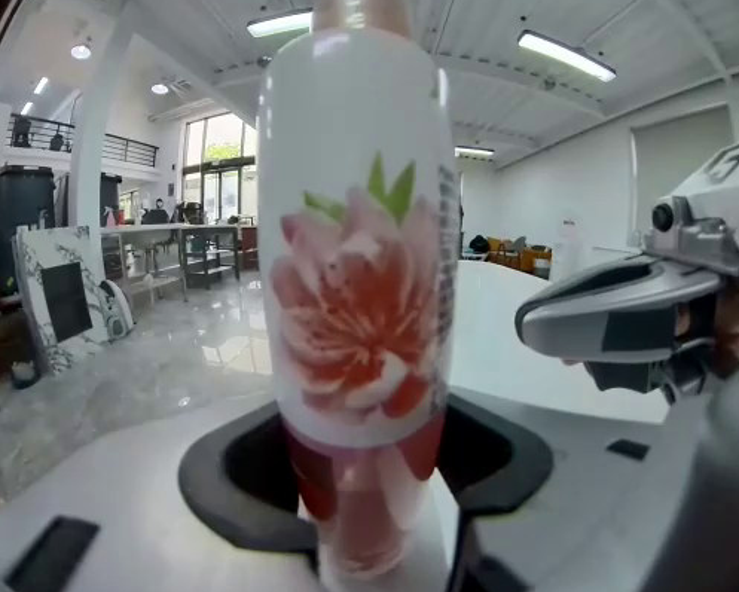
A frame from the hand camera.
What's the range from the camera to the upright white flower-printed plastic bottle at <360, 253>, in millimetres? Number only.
47
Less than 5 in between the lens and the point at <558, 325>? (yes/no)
yes
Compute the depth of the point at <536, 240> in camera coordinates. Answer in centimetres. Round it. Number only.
457
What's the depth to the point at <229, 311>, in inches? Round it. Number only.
79
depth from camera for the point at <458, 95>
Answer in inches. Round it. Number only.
111
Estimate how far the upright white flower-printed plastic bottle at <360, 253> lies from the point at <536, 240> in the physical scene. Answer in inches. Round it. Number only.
243
